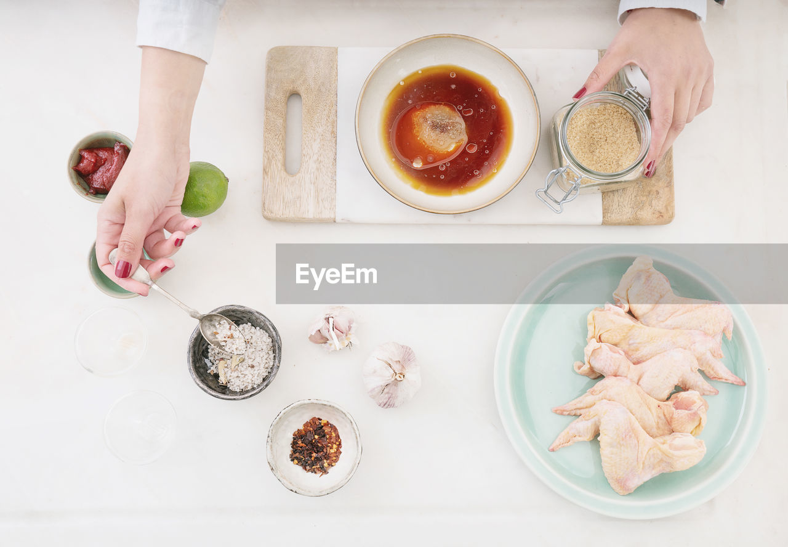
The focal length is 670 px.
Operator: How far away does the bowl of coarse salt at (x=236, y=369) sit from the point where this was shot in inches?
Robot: 26.5
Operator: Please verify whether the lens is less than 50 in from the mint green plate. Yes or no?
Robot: Yes.
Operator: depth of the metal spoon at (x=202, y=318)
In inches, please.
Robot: 26.3
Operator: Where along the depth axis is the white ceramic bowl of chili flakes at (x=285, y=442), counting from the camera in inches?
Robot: 27.2
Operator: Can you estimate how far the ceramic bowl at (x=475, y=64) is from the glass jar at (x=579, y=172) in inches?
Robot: 6.2
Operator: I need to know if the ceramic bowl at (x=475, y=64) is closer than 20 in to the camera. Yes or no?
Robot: No.
